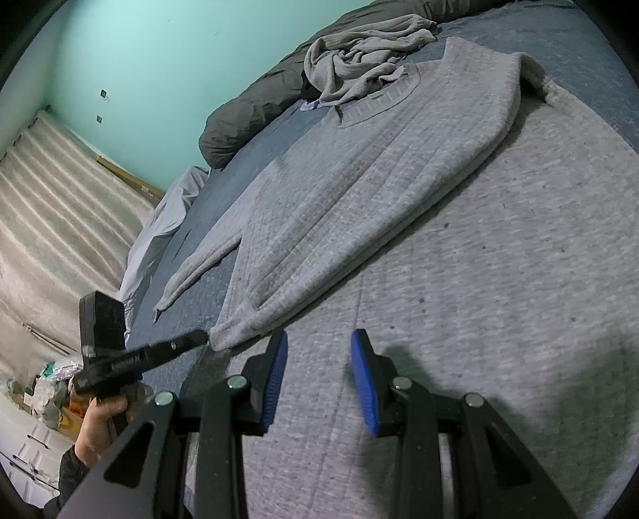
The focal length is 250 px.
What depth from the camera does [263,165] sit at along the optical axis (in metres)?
0.578

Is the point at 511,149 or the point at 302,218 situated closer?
the point at 511,149

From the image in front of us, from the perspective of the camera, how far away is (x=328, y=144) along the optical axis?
0.338 meters

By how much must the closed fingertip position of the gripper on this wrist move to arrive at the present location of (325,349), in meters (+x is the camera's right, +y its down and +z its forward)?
(0.003, 0.016, 0.036)

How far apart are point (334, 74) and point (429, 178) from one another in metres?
0.518

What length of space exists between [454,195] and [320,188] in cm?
15.0

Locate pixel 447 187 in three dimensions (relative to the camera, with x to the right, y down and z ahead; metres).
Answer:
(0.090, -0.061, 0.148)

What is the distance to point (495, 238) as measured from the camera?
0.371 ft

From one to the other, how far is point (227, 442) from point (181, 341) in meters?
0.232

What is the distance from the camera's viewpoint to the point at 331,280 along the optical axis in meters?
0.189

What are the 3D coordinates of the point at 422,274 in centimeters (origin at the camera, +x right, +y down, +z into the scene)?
(6.2, 0.1, 14.1)

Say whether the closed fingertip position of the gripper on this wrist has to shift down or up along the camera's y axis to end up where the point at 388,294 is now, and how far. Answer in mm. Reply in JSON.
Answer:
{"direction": "up", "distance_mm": 23}

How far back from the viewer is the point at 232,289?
305 mm

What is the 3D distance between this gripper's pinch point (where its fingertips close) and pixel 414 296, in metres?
0.061

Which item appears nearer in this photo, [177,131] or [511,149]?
[511,149]

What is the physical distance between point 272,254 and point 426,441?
9.27 inches

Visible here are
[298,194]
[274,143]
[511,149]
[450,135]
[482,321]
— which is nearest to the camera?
[482,321]

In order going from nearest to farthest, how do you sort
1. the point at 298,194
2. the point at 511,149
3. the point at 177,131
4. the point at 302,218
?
the point at 511,149
the point at 302,218
the point at 298,194
the point at 177,131

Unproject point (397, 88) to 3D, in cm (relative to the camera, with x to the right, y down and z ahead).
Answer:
(12.4, -29.8, 29.6)

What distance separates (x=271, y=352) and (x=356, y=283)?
93 mm

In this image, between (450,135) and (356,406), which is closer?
(356,406)

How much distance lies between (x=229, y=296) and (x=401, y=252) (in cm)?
22.9

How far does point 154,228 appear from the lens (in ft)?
3.965

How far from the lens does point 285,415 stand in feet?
0.510

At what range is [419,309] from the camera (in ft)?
0.433

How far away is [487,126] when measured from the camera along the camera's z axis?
0.140 meters

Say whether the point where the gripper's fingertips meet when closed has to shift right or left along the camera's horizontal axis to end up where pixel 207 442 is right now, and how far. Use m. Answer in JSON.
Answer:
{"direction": "left", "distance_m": 0.032}
